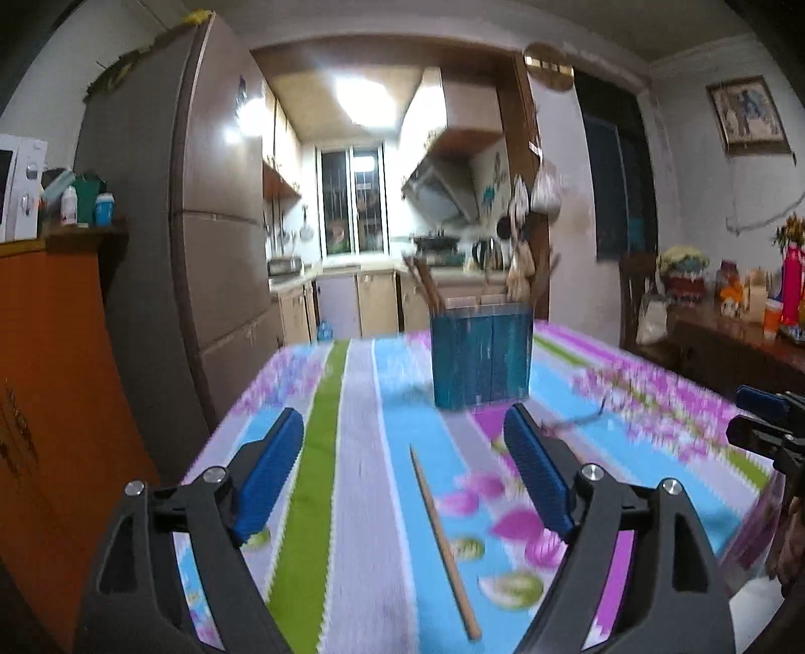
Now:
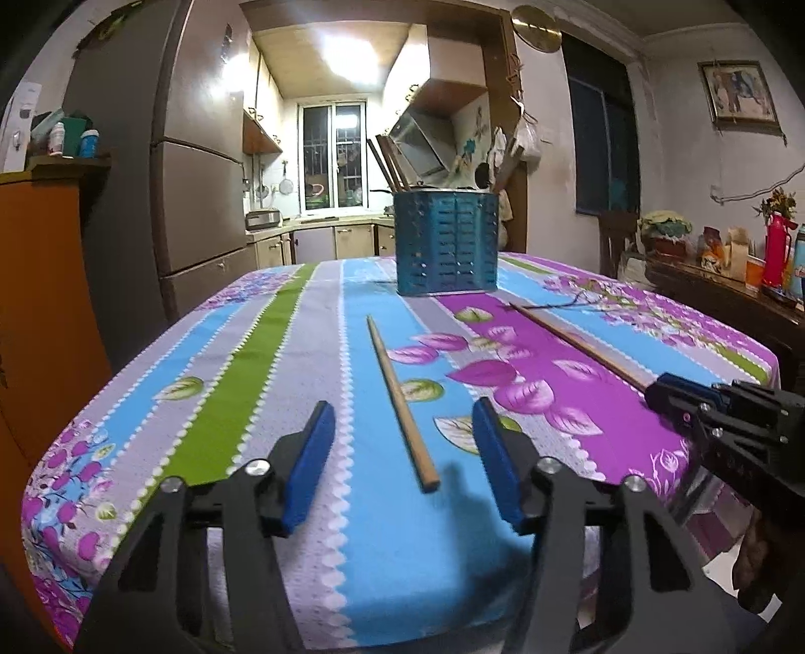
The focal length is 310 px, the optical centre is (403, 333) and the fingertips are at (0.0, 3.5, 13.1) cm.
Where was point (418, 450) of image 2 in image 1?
[466, 611]
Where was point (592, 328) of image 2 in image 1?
[617, 453]
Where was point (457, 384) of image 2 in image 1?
[495, 538]
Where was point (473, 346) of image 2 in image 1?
[509, 491]
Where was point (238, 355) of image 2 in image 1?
[295, 499]
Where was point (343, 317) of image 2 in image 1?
[386, 443]
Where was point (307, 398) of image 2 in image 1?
[371, 562]
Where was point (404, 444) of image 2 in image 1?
[456, 605]
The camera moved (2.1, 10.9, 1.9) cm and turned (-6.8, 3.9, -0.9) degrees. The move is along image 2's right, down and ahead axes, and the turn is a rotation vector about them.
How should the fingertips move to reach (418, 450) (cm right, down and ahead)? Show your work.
In image 1: (466, 611)
Lens distortion: too large to triangulate
Depth by eye ≈ 13.9 cm
Right of the camera ≈ 0.7 cm
Down from the camera ≈ 5.5 cm
From the fingertips = (right, down, depth) - fingertips = (0.7, 5.5, 13.9) - (0.0, 3.5, 13.1) = (0.7, 2.0, 0.8) cm
Between the fingers? no
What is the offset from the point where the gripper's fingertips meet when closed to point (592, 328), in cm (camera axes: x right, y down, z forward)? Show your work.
In image 1: (617, 453)
Lens distortion: too large to triangulate
Depth by eye ≈ 28.2 cm
Right of the camera ≈ 19.9 cm
Down from the camera ≈ -0.5 cm
From the fingertips = (right, down, depth) - fingertips = (19.9, -0.5, 28.2) - (0.0, 3.5, 13.1) = (19.9, -4.0, 15.1) cm
Between the fingers? no
